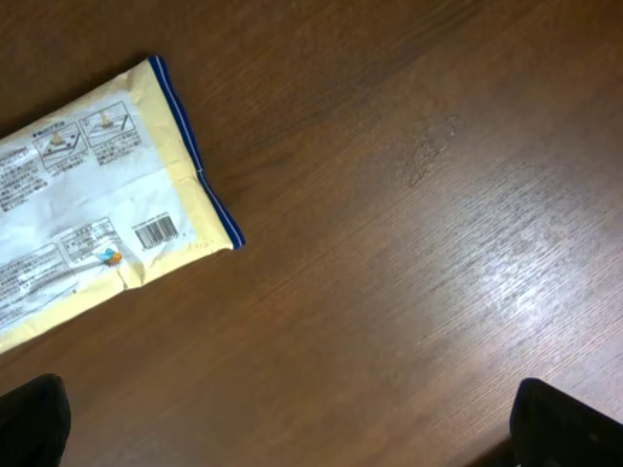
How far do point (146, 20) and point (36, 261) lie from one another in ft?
0.579

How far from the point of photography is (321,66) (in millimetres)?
322

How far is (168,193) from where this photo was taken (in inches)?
11.67

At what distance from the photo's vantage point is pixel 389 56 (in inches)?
12.87

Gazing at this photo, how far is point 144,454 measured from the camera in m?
0.366

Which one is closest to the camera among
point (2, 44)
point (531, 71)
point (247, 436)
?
point (2, 44)

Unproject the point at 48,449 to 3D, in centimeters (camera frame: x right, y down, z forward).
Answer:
(-5.1, 4.2, 8.5)

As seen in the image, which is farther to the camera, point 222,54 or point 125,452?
point 125,452

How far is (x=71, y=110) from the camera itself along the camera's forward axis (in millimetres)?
286

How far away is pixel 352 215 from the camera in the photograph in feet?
1.139

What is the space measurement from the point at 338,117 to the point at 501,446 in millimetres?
316

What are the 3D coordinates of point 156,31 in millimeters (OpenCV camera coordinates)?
(-104, -136, 303)

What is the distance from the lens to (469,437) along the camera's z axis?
1.318 ft

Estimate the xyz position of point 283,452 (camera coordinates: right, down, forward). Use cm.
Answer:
(-2.4, 18.2, 38.2)

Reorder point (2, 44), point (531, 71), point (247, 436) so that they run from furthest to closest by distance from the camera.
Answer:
point (247, 436)
point (531, 71)
point (2, 44)

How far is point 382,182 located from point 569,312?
0.195m

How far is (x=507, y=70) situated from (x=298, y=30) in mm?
154

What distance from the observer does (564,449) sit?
0.080 meters

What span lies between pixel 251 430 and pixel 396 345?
137 mm

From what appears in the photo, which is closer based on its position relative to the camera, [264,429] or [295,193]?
[295,193]

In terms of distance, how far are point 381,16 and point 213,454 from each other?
361 mm

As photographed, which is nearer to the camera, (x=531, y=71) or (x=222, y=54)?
(x=222, y=54)

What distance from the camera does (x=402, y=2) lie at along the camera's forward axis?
12.62 inches
